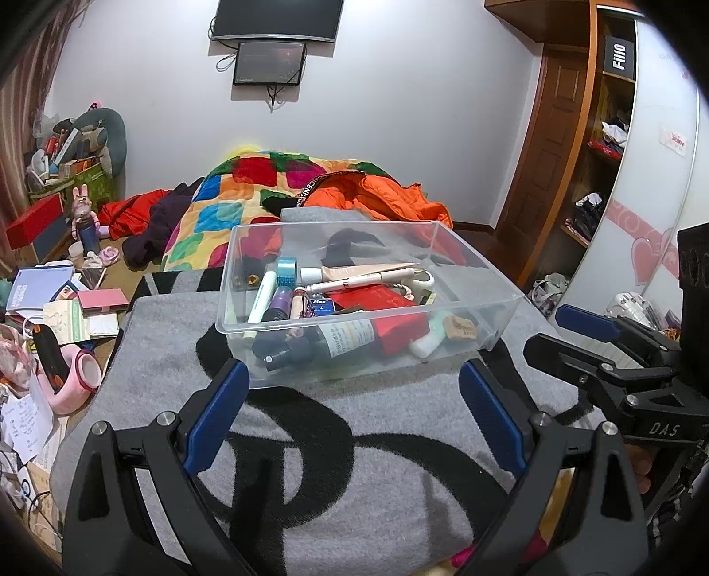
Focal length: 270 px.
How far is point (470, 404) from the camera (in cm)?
9.7
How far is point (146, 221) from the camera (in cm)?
83.0
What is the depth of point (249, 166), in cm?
78.0
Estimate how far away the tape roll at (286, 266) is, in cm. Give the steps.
Actual size ≈ 3.1 cm
Opposite edges: (286, 257), (286, 286)
Size in pixels = 286 − 257 = 29 px
Depth = focal length × actual size ÷ size in pixels = 270 × 3.1 ÷ 29 = 28.9 cm
